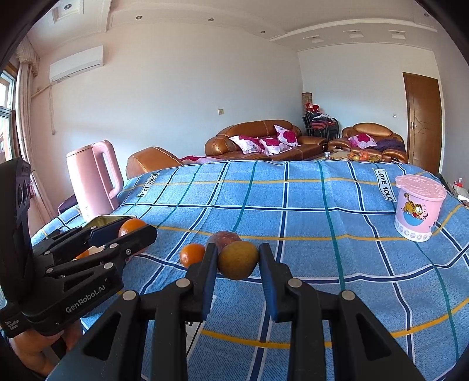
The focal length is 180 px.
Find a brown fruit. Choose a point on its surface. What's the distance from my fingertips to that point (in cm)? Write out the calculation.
Where the fingertips would meet: at (238, 251), depth ≈ 12.9 cm
Brown fruit: at (238, 258), depth ≈ 10.8 cm
Forward = object depth - fingertip depth = 10.8 - 12.9 = -2.1 cm
Right of the fingertips ≈ 0.0 cm
Down from the fingertips ≈ -0.1 cm
Straight-line distance = √(forward² + right² + down²) = √((-2.1)² + 0.0² + (-0.1)²) = 2.1 cm
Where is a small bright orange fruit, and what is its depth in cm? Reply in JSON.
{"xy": [193, 253], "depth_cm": 21.5}
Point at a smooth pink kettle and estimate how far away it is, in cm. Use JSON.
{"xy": [95, 192], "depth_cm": 39.4}
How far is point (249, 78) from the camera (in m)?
2.754
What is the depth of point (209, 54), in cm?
217.5
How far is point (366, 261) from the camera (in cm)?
17.6
